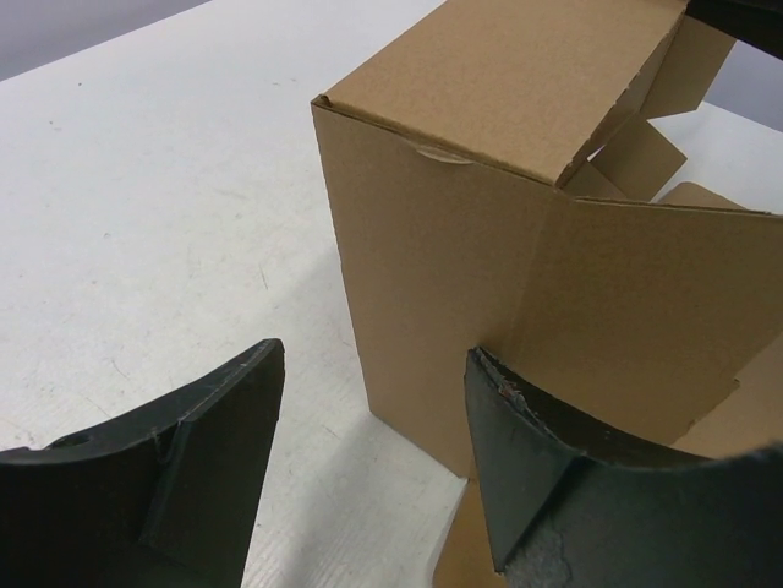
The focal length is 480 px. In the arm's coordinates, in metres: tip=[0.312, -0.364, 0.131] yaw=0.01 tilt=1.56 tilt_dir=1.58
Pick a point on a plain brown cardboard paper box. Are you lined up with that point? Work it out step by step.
Plain brown cardboard paper box: pixel (496, 238)
Spot straight below the gripper: (360, 477)
Offset right in the image ≈ 0.028 m
Offset up in the image ≈ 0.007 m
Image right, in the arm's axes = (cos(yaw), sin(yaw)) = (cos(0.01), sin(0.01)) = (1.000, 0.010)
Image up, in the arm's axes = (-sin(yaw), cos(yaw)) = (-0.010, 1.000)
Move = offset right × image right + offset up × image up = 0.028 × (1.000, 0.010) + 0.007 × (-0.010, 1.000) = (0.028, 0.007) m
New position = tip + move = (0.312, -0.364) + (0.028, 0.007) = (0.340, -0.357) m
Distance to move = √(0.028² + 0.007²) = 0.029 m
Lined up (within 0.02 m)? 0.029 ≥ 0.02, so no
